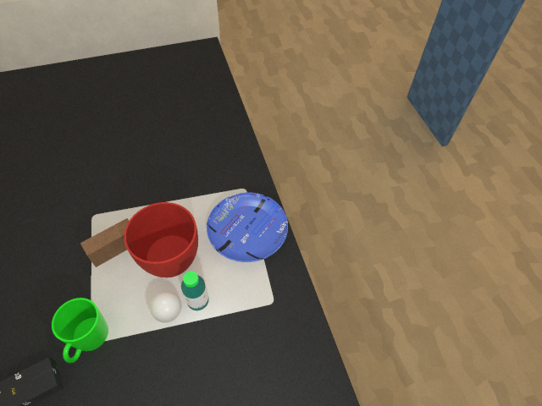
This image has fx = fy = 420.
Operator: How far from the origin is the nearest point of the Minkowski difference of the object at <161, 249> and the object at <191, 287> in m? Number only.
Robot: 0.034
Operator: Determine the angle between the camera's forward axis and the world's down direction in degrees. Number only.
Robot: 35
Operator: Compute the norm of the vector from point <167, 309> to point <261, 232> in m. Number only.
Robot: 0.302
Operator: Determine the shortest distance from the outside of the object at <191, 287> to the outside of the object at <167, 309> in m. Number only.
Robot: 0.010
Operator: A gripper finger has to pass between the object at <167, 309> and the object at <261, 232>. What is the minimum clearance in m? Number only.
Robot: 0.140
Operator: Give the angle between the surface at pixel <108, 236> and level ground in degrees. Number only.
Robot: 0
